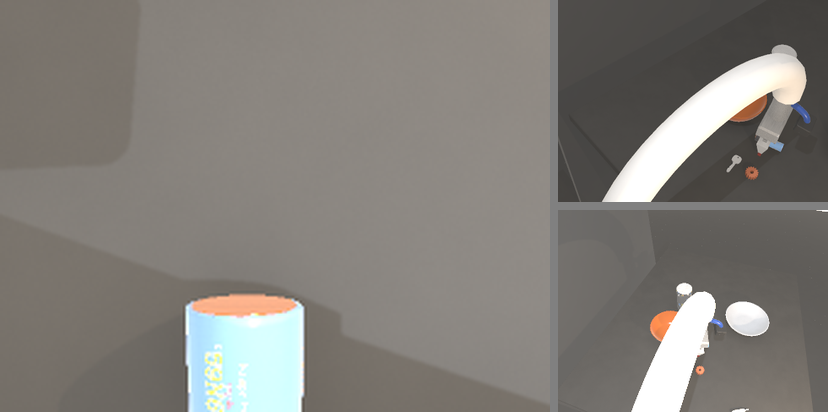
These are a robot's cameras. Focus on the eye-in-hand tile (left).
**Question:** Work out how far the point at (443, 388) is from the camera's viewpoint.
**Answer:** approx. 12.3cm

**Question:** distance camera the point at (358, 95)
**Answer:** approx. 12.1cm

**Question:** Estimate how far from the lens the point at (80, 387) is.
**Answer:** approx. 12.4cm

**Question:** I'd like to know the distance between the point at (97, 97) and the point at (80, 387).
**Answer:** approx. 6.0cm

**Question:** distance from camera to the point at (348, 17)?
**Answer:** approx. 12.1cm

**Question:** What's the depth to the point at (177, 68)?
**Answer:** approx. 12.2cm

